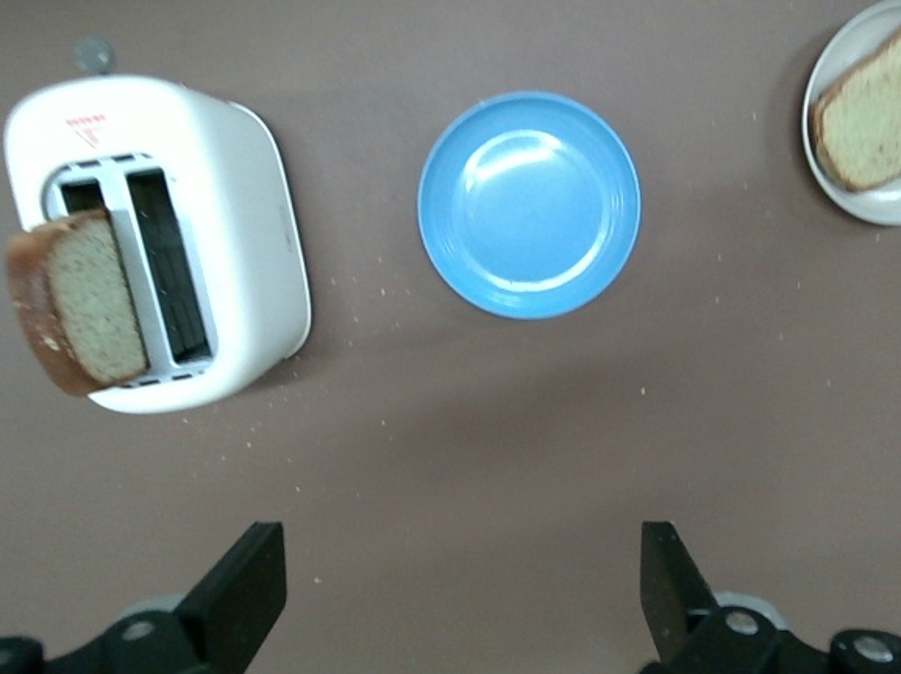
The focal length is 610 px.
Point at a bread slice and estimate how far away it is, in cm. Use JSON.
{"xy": [69, 287], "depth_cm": 33.9}
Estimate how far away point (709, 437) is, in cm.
61.1
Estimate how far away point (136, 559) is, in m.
0.593
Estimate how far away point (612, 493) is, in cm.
61.4
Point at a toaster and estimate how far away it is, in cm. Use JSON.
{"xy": [180, 163], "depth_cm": 38.3}
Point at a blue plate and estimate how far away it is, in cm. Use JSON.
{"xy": [531, 189], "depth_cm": 55.1}
